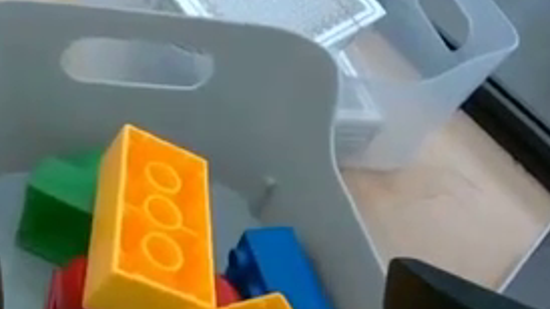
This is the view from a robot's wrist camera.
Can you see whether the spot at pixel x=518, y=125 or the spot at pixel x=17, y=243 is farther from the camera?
the spot at pixel x=518, y=125
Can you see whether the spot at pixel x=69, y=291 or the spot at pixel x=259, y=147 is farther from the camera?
the spot at pixel x=259, y=147
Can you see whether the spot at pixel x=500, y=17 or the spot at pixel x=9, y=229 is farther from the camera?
the spot at pixel x=500, y=17
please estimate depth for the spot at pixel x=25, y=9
20.6 cm
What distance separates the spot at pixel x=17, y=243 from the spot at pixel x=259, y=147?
10.5 cm
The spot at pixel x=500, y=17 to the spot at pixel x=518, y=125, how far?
8.9 cm
